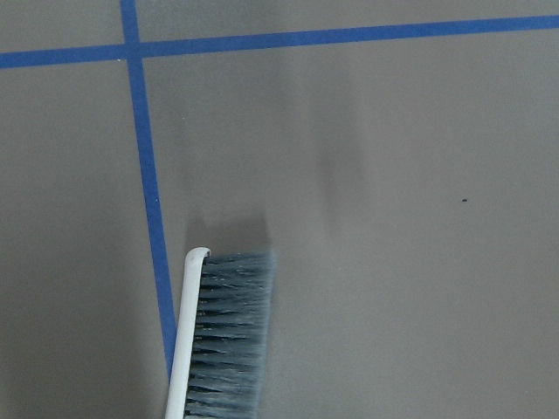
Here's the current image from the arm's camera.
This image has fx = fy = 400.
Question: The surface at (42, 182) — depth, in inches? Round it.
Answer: 11 in.

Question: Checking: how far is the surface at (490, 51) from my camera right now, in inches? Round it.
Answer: 12 in.

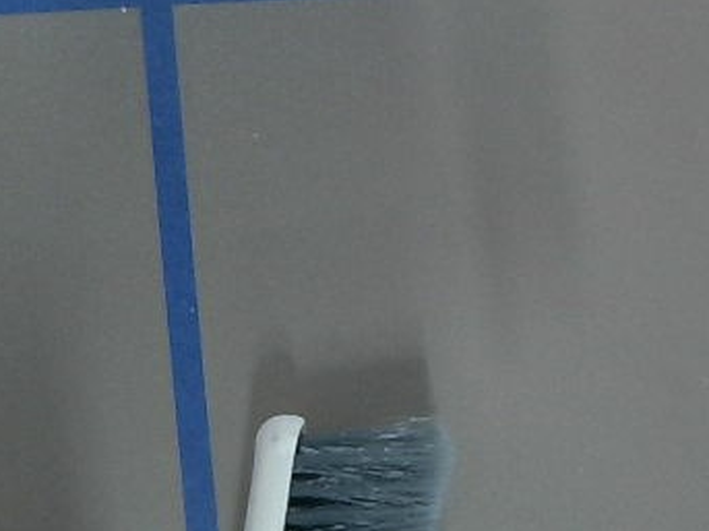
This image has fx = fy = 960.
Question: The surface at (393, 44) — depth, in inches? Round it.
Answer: 12 in.

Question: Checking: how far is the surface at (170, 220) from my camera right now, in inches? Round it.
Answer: 12 in.

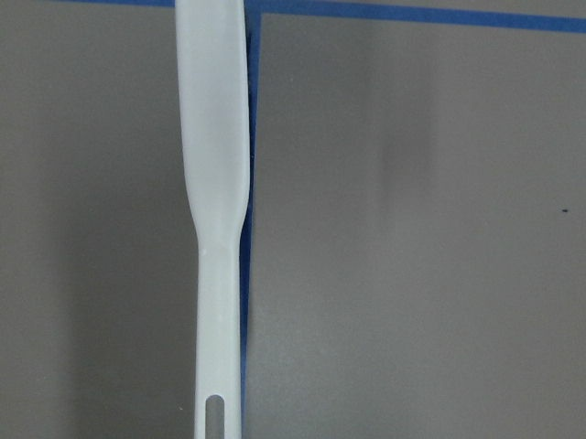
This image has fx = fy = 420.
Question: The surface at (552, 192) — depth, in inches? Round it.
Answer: 12 in.

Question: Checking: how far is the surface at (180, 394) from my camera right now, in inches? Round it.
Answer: 12 in.

